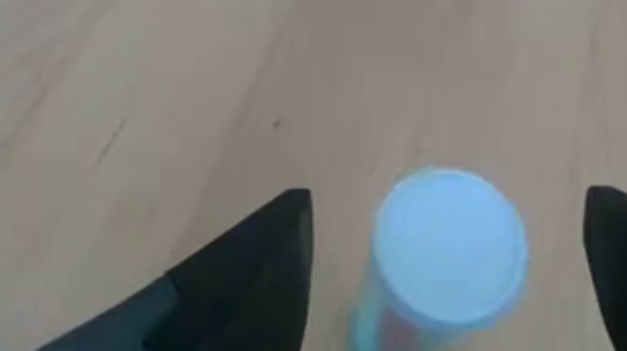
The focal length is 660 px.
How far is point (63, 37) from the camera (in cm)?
18.4
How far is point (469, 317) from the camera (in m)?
0.10
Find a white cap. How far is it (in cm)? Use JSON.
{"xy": [449, 252], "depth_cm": 10.8}
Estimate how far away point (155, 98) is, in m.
0.18
